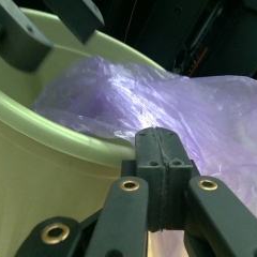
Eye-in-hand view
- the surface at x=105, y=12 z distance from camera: 141.1 cm
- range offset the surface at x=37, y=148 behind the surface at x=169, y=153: 5.3 cm
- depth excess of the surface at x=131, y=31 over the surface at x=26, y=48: 143.5 cm
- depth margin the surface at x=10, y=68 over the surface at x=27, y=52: 12.8 cm
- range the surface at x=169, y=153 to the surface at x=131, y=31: 159.9 cm
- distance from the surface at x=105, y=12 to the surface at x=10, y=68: 133.7 cm
